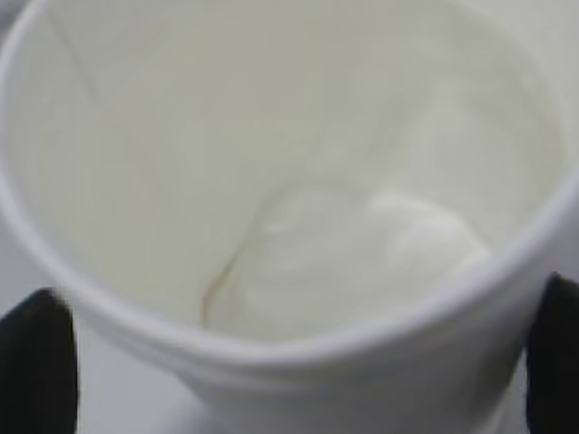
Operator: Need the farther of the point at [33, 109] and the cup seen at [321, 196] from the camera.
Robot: The cup seen at [321, 196] is further.
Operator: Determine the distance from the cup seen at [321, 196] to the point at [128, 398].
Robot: About 0.057 metres, straight-line.
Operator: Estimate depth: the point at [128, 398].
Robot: About 0.162 metres from the camera.
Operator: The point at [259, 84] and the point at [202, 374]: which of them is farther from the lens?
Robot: the point at [259, 84]
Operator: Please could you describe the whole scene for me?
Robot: A blurry close-up looks down into a white cup that fills most of the view, with a pale interior and bright reflections near the bottom. Black gripper fingers show at the lower left and lower right edges. The surface around the cup is a plain, pale grey.
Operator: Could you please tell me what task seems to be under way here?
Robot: Grasping or handling a cup
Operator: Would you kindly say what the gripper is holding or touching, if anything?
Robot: The dark gripper fingers are on either side of a white cup, though it isn't clear whether they are gripping it.
